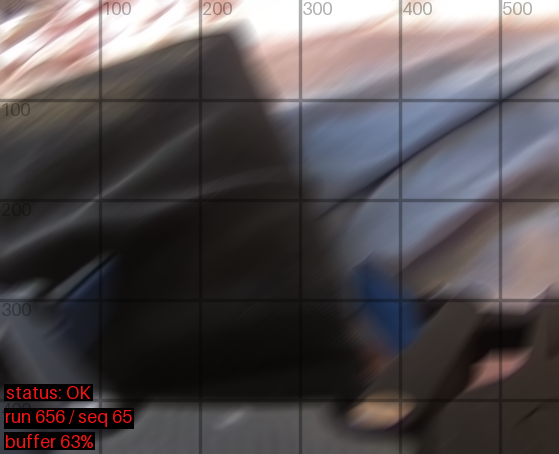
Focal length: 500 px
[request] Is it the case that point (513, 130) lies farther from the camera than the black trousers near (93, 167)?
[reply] Yes.
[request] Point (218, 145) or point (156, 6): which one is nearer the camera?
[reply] Point (218, 145).
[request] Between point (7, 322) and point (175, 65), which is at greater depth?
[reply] Point (175, 65).
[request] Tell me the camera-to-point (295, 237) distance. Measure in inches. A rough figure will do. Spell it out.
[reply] Six inches.
